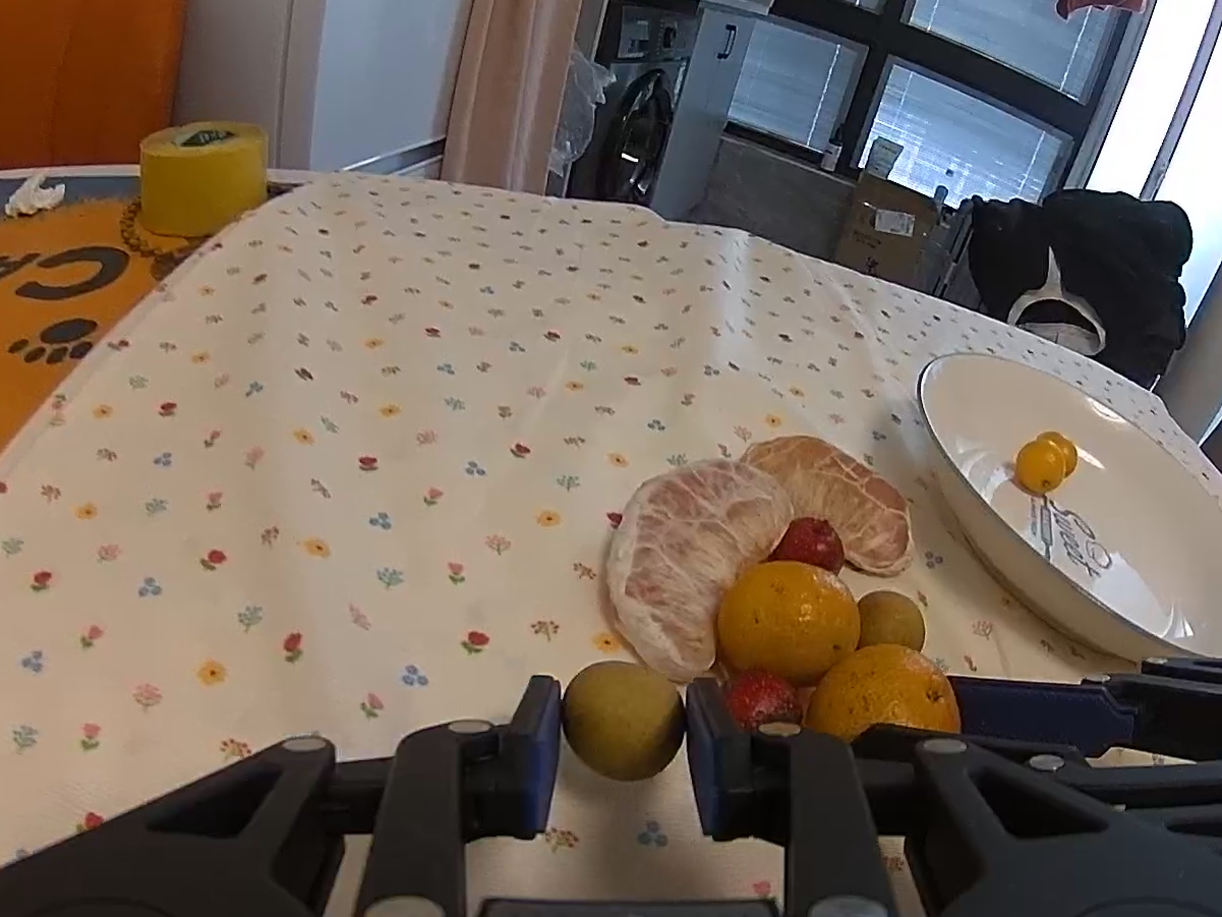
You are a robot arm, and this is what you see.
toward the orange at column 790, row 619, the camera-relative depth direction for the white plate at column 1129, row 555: closer
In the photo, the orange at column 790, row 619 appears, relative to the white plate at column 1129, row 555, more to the left.
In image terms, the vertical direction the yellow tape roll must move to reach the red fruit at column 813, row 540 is down.
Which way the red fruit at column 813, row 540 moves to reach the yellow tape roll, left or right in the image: left.
